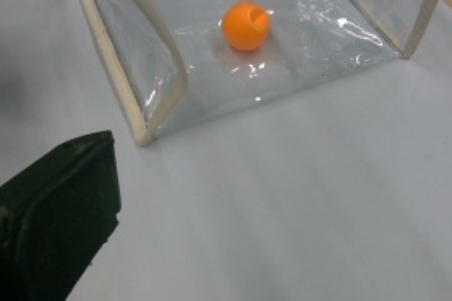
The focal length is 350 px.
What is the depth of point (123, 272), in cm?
20.5
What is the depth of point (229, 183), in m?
0.240
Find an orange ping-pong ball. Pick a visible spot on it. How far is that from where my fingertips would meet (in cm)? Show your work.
Where the fingertips would meet: at (286, 143), depth: about 11.2 cm
Orange ping-pong ball: at (245, 21), depth: about 28.5 cm
Ahead = object depth - fingertip depth = 28.5 - 11.2 = 17.3 cm
Right of the fingertips: about -1.9 cm
Down from the fingertips: about -8.8 cm
Straight-line distance = sqrt(ahead^2 + right^2 + down^2) = sqrt(17.3^2 + (-1.9)^2 + (-8.8)^2) = 19.5 cm
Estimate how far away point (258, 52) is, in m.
0.307
